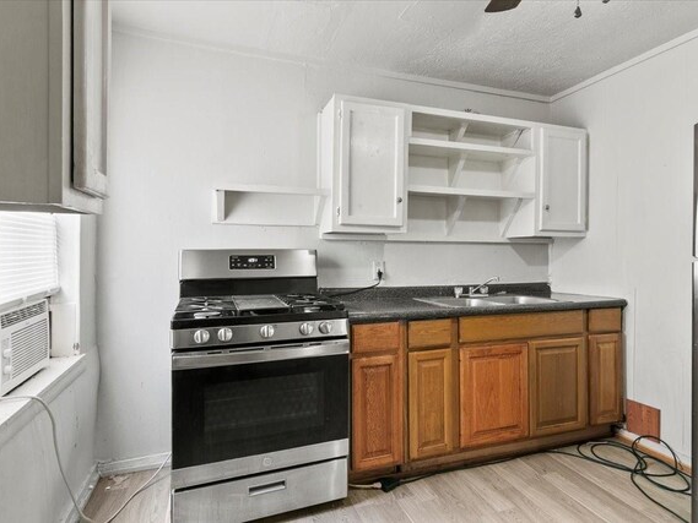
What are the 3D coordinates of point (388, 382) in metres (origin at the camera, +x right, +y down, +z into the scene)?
(0.20, 0.62, 2.14)

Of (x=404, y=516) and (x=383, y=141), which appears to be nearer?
(x=404, y=516)

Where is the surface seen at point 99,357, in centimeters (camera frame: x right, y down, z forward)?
(-133, 51, 231)

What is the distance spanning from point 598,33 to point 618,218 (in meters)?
1.12

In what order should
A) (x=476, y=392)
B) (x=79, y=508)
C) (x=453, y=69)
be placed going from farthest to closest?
(x=453, y=69) → (x=476, y=392) → (x=79, y=508)

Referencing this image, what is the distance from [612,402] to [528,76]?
2.21 metres

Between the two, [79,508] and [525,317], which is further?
[525,317]

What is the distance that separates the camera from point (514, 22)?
215 centimetres

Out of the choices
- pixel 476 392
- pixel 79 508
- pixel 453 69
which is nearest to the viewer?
pixel 79 508

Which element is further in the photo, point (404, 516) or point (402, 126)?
point (402, 126)

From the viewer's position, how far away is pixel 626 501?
76.8 inches

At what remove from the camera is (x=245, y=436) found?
185 centimetres

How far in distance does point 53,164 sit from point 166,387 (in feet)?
6.32

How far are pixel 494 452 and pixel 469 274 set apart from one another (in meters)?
1.18

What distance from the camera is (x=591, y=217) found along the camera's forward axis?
9.36 feet

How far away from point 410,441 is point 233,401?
0.95 metres

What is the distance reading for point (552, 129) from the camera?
2.77 metres

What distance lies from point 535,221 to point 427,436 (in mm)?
1563

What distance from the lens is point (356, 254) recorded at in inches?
108

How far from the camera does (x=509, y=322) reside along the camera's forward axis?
2348 mm

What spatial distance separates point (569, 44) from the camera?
2.38m

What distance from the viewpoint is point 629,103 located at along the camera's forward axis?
2.58m

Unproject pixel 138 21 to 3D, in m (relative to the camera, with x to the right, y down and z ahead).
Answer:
(-1.11, -1.26, 2.25)
